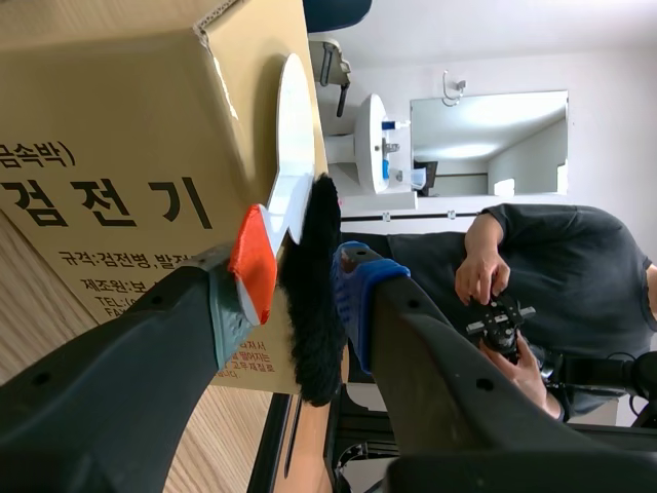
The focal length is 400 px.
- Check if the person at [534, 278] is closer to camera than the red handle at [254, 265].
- Nope.
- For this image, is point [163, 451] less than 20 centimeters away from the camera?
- Yep.
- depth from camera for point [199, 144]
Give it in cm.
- 11 centimeters.
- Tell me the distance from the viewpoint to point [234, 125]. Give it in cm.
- 11 centimeters.
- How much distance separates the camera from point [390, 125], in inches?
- 87 inches.
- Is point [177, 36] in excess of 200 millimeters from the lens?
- Nope.
